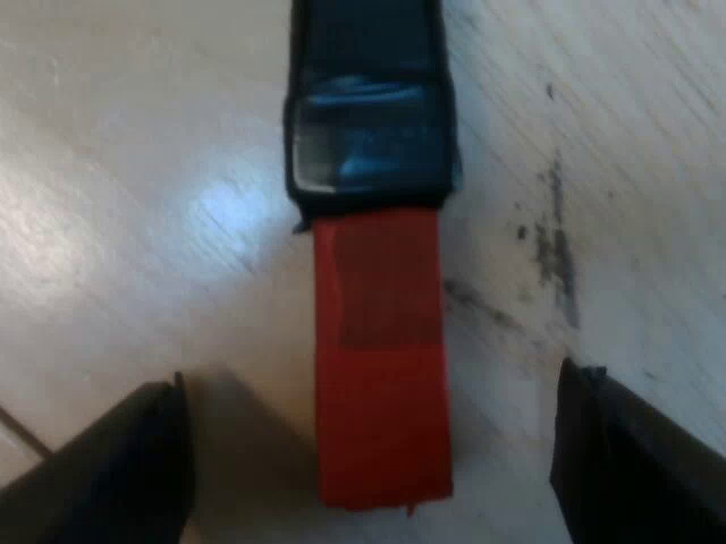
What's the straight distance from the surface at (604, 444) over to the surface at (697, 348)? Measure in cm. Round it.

5 centimeters

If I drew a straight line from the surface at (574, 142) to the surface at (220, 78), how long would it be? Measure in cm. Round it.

7 centimeters

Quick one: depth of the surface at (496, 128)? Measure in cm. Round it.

13 centimeters

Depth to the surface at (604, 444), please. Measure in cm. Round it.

10 centimeters

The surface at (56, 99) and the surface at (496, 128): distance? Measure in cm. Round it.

8 centimeters

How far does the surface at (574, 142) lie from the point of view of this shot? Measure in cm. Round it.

13 centimeters

